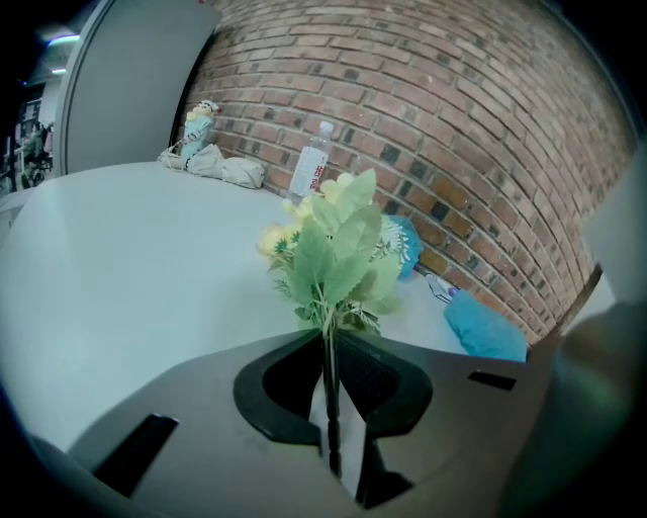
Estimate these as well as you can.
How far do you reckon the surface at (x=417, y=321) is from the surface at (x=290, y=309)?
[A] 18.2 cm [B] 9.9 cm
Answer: A
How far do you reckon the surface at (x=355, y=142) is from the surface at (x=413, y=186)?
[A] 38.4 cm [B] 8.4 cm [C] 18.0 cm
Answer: C
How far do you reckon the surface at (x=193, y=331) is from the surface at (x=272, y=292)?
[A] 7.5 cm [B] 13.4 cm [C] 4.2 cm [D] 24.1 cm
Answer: A
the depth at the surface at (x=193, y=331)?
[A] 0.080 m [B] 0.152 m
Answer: A
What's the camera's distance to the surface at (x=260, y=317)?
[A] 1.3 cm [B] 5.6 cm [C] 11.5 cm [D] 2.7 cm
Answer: C
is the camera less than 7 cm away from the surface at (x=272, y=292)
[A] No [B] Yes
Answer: A
